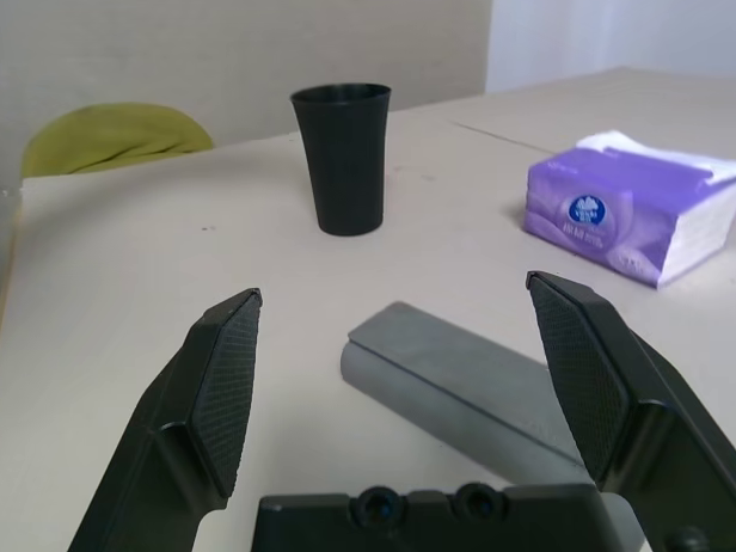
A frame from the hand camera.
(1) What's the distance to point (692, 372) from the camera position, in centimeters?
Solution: I'd estimate 26.0 cm.
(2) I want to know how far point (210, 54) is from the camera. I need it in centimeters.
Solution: Depth: 99.5 cm.
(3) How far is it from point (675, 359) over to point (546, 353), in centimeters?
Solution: Close to 20.3 cm.
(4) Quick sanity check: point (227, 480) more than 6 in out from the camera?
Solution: no
